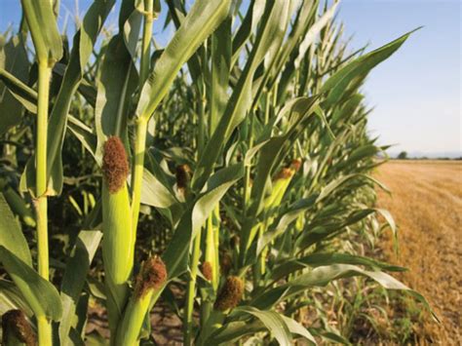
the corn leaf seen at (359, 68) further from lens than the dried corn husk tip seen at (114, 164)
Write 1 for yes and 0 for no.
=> 1
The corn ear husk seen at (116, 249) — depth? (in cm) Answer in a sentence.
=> The corn ear husk seen at (116, 249) lies at roughly 103.2 cm from the camera.
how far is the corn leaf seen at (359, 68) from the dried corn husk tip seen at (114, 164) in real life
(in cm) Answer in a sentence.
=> A string stretched from the dried corn husk tip seen at (114, 164) to the corn leaf seen at (359, 68) would measure 61.4 cm.
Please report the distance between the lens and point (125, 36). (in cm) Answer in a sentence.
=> The camera sees point (125, 36) at a depth of 104.9 cm.
